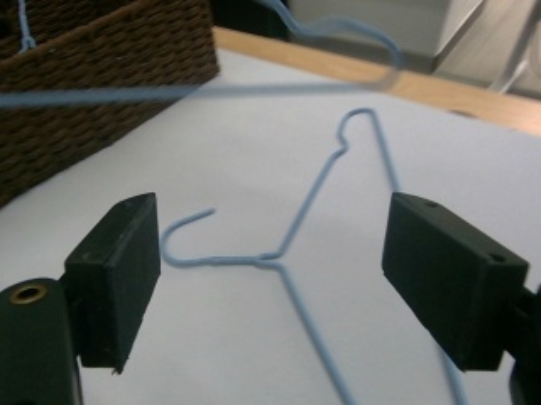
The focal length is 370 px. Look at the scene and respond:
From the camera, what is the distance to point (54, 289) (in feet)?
0.211

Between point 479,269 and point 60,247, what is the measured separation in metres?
0.319

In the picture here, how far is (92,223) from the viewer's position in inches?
12.54

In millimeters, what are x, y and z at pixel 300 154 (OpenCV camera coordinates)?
(29, -48, 370)

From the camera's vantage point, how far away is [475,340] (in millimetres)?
75

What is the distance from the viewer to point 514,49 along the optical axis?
1575mm

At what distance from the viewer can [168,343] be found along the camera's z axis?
24.3 centimetres

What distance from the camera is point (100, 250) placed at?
0.227 ft

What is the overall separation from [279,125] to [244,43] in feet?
0.820

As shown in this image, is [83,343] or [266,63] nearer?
[83,343]

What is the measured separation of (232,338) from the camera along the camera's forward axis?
0.245 meters

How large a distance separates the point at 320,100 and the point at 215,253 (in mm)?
236

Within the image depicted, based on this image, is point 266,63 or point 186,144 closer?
point 186,144

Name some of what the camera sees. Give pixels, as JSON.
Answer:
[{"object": "held hanger", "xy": [132, 93]}]

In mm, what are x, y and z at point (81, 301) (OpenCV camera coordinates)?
(-35, 19, 66)

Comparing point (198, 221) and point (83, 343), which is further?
point (198, 221)

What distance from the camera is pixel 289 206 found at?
1.060ft

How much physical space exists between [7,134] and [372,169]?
0.335 m
